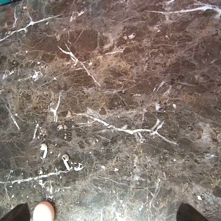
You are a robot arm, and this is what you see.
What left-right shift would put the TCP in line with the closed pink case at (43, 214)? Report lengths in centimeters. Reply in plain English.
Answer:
I need to move sideways to line up with the closed pink case at (43, 214), and the move is 12.3 cm to the left.
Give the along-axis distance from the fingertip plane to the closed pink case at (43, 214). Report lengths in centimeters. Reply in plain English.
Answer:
Along the gripper's pointing direction, the closed pink case at (43, 214) lies ahead of the fingertips by 14.4 cm.
